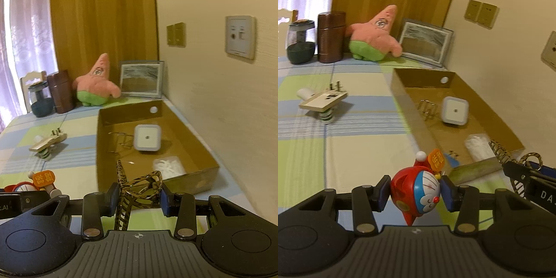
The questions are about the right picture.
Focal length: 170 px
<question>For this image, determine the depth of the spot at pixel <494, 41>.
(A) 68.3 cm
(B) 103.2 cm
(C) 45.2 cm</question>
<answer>C</answer>
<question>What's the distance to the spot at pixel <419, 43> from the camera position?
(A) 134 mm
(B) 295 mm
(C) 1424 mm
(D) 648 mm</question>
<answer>D</answer>
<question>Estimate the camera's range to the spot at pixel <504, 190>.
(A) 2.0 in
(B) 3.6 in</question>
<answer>B</answer>
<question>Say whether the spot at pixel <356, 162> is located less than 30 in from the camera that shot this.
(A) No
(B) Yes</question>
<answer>B</answer>
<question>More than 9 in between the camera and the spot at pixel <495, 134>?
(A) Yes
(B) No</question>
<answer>A</answer>
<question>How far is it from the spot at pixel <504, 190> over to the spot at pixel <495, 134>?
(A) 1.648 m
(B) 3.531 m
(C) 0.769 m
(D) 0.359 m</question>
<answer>D</answer>
